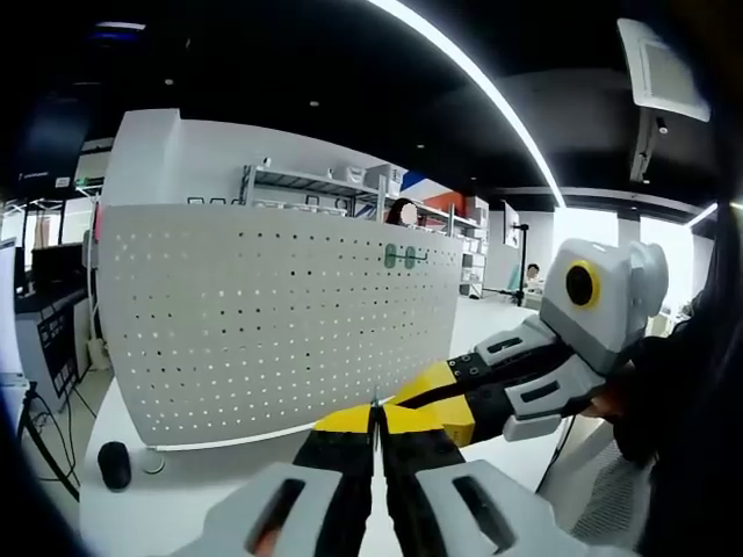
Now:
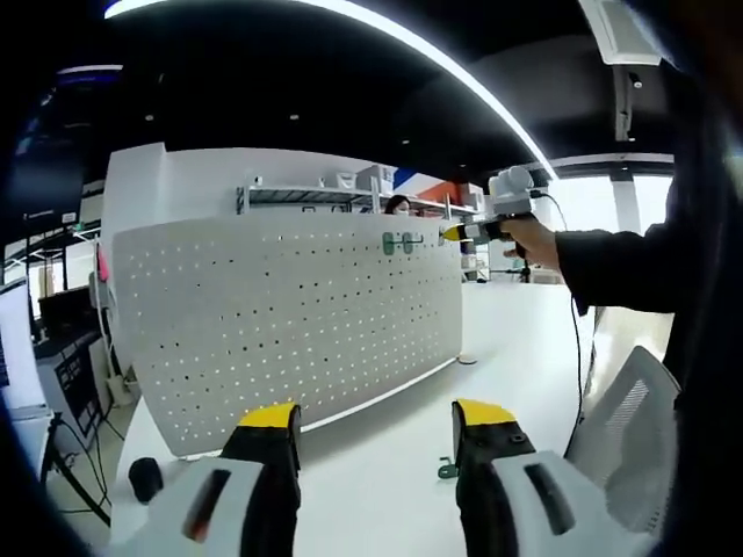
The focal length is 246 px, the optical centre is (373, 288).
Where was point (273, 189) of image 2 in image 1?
[280, 173]
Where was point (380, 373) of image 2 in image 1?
[361, 386]
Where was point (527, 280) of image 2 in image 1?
[519, 303]
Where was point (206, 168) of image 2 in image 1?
[216, 142]
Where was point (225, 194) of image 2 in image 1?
[232, 171]
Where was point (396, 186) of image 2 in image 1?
[403, 188]
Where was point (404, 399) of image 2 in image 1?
hidden
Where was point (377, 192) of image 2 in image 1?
[384, 192]
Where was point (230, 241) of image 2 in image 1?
[223, 233]
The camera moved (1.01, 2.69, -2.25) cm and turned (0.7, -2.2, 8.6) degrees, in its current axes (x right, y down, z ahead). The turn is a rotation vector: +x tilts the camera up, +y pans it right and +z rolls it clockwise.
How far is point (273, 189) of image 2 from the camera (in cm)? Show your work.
Match in image 1: (280, 173)
Lens distortion: too large to triangulate
Depth by eye ≈ 212.1 cm
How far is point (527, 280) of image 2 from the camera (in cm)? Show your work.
Match in image 1: (519, 303)
Lens distortion: too large to triangulate
Depth by eye ≈ 197.5 cm
